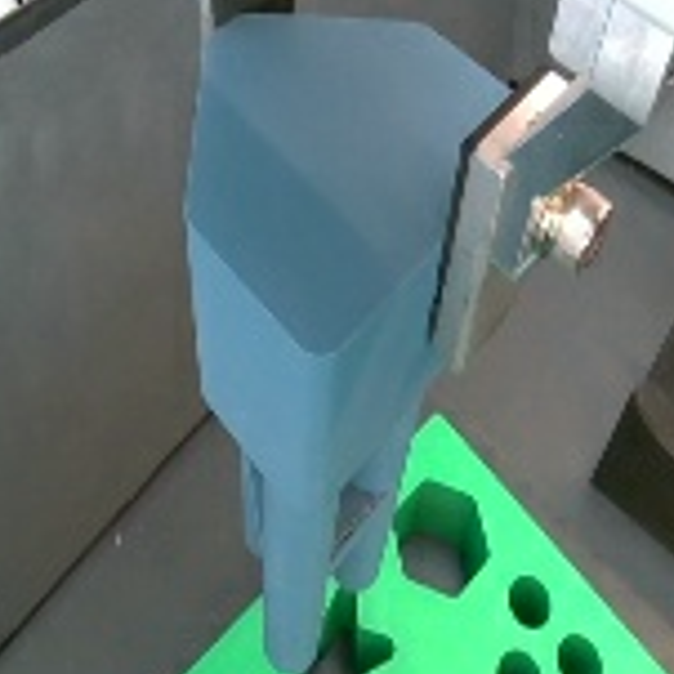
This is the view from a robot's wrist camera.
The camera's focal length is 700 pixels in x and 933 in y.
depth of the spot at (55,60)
400 millimeters.
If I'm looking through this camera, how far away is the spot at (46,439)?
404 millimeters.
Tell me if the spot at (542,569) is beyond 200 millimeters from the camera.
Yes.
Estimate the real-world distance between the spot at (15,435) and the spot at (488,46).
454 millimeters.
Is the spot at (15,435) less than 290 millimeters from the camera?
No.
